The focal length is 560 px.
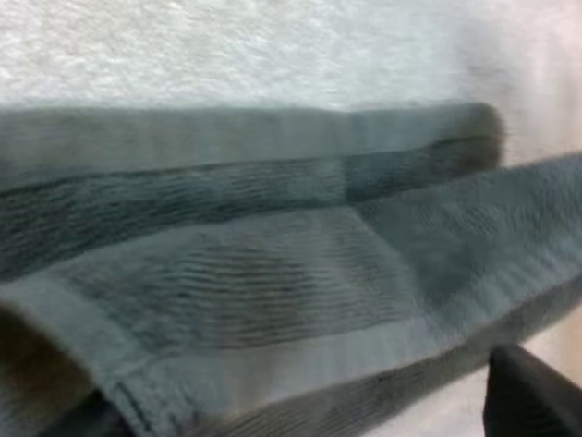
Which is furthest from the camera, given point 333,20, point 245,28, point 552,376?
point 333,20

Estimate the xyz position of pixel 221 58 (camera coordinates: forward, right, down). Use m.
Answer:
(0.173, -0.021, -0.049)

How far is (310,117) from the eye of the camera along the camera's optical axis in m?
0.179

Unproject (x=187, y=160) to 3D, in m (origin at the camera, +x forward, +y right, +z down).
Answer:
(0.118, -0.021, -0.012)

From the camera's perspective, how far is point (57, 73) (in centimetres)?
13.8

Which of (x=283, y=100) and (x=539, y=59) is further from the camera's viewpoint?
(x=539, y=59)

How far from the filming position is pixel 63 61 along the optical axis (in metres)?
0.139

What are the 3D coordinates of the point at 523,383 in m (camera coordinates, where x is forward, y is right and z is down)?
(0.064, 0.026, 0.019)

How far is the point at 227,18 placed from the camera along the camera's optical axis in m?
0.174

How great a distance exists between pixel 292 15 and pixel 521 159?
0.675ft

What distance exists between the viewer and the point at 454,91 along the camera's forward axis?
0.909 feet

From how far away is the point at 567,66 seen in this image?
15.16 inches

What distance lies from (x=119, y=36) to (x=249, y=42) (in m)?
0.045

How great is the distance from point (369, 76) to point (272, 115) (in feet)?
0.231

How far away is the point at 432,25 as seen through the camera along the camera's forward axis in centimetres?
25.7

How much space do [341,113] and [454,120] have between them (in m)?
0.072

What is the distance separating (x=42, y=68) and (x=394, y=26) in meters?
0.150

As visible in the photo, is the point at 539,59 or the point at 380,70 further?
the point at 539,59

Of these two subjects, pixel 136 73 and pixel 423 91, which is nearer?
pixel 136 73

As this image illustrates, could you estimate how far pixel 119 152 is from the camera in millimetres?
107

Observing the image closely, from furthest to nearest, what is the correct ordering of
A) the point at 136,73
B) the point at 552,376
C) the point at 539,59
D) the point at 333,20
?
1. the point at 539,59
2. the point at 333,20
3. the point at 136,73
4. the point at 552,376

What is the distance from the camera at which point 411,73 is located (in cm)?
24.8
